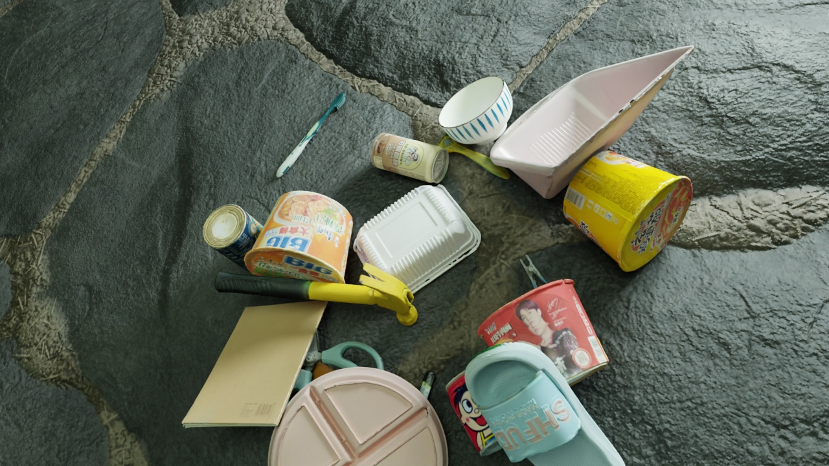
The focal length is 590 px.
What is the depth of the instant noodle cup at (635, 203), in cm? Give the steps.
Edge pixels: (586, 162), (671, 239)
Physical size ≈ 14.9 cm
Apparent size = √((671 − 586)² + (239 − 162)²) = 115 px
Depth = focal length × physical size / apparent size = 590 × 14.9 / 115 = 76.4 cm
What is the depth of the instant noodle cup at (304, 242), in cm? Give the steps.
Edge pixels: (244, 255), (348, 255)
Physical size ≈ 15.4 cm
Apparent size = 348 − 244 = 104 px
Depth = focal length × physical size / apparent size = 590 × 15.4 / 104 = 87.4 cm
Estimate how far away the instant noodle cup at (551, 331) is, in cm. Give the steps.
Edge pixels: (478, 336), (574, 283)
Physical size ≈ 13.4 cm
Apparent size = √((574 − 478)² + (336 − 283)²) = 110 px
Depth = focal length × physical size / apparent size = 590 × 13.4 / 110 = 71.9 cm
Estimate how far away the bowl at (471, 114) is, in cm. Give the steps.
Edge pixels: (440, 111), (512, 111)
Physical size ≈ 11.1 cm
Apparent size = 512 − 440 = 72 px
Depth = focal length × physical size / apparent size = 590 × 11.1 / 72 = 91.0 cm
